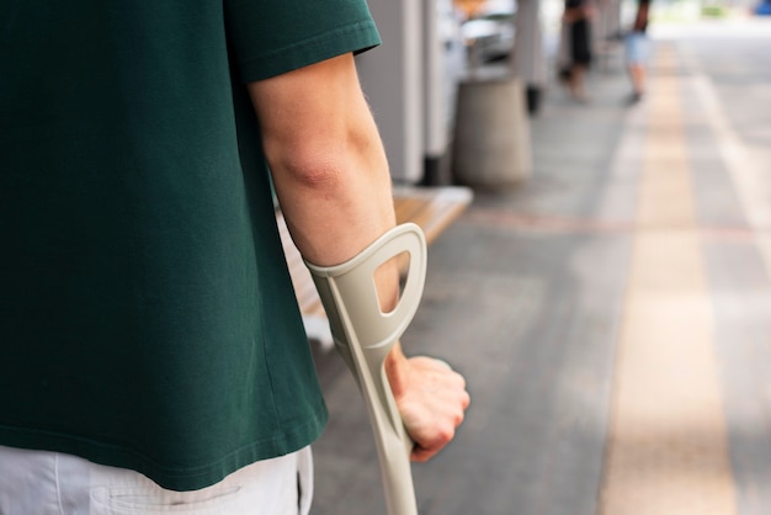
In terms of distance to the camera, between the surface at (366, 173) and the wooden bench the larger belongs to the wooden bench.
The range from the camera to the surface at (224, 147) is 1.3 metres.
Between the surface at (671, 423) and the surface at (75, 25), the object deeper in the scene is the surface at (671, 423).
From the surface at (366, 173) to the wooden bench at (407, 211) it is 1.9 metres.
